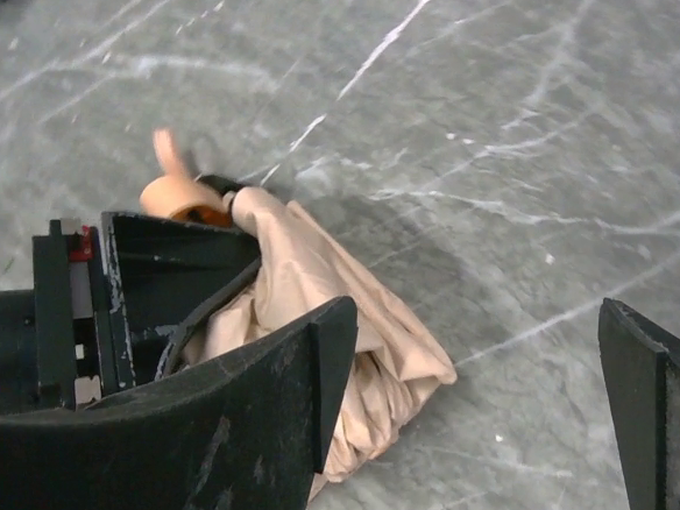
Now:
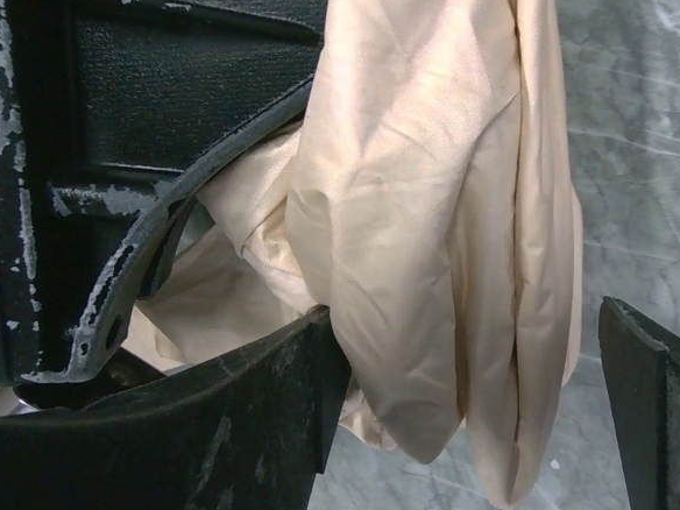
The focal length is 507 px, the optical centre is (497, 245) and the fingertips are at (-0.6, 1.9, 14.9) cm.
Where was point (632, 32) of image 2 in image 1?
[365, 211]
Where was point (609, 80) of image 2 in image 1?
[372, 235]
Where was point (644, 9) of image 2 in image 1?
[364, 200]
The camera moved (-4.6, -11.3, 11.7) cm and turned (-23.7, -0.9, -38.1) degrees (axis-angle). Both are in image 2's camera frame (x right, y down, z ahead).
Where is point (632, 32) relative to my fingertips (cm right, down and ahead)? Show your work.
In image 1: (365, 211)
Lens distortion: small
Corrected for the turn = (365, 211) rotated by (23.7, 0.9, 38.1) degrees = (485, -91)
Shift in x = 485 - 632 = -147 px
Pixels from centre = 485 - 497 = -12 px
Depth = (focal length × move right - pixels from centre × move ahead) / shift = (507 × (-4.6) - (-12) × 11.7) / (-147) = (-2332.2 - (-140.4)) / (-147) = -2191.8 / (-147) = 14.9 cm
Right of the camera = (x - centre x) × depth / focal length = (632 - 497) × 14.9 / 507 = 4.0 cm
Down from the camera = (y - centre y) × depth / focal length = (32 - 245) × 14.9 / 507 = -6.3 cm
From the fingertips = (right, down, depth) - fingertips = (4.0, -6.3, 14.9) - (-0.6, 1.9, 14.9) = (4.6, -8.2, 0.0) cm
If I closed now, would that point be between the fingertips? no
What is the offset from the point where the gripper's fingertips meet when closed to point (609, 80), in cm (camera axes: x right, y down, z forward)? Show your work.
In image 1: (372, 235)
Lens distortion: small
Corrected for the turn = (372, 235) rotated by (23.7, 0.9, 38.1) degrees = (475, -60)
Shift in y = -60 - 80 = -140 px
Pixels from centre = -60 - 245 = -305 px
Depth = (focal length × move down - pixels from centre × move ahead) / shift = (507 × (-11.3) - (-305) × 11.7) / (-140) = (-5729.1 - (-3568.5)) / (-140) = -2160.6 / (-140) = 15.4 cm
Right of the camera = (x - centre x) × depth / focal length = (609 - 497) × 15.4 / 507 = 3.4 cm
Down from the camera = (y - centre y) × depth / focal length = (80 - 245) × 15.4 / 507 = -5.0 cm
From the fingertips = (right, down, depth) - fingertips = (3.4, -5.0, 15.4) - (-0.6, 1.9, 14.9) = (4.0, -6.9, 0.5) cm
If I closed now, would that point be between the fingertips? no
